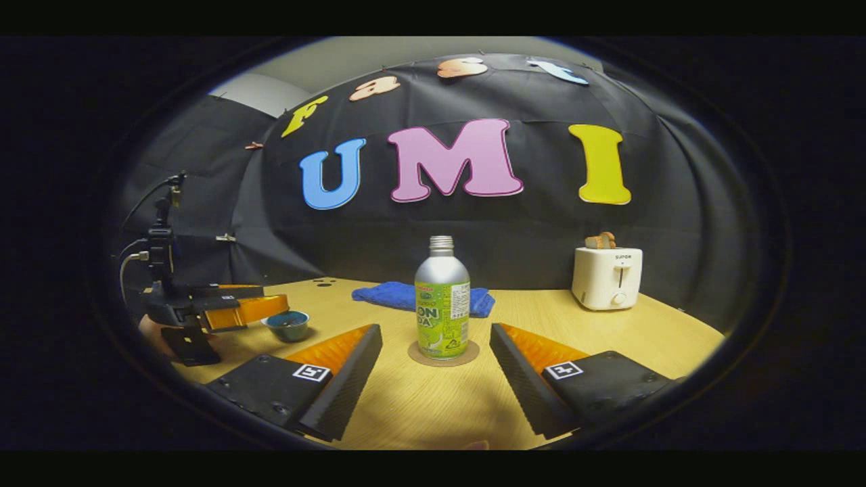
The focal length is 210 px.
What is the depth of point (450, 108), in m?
0.417
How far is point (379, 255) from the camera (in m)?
0.631
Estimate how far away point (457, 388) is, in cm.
17.4
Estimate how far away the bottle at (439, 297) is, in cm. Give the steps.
Actual span ≈ 6.1 cm
Edge pixels: (415, 297), (470, 297)
Span in pixels = 470 − 415 = 55 px
Distance from the camera = focal length × actual span / span in pixels = 210 × 6.1 / 55 = 23.3 cm
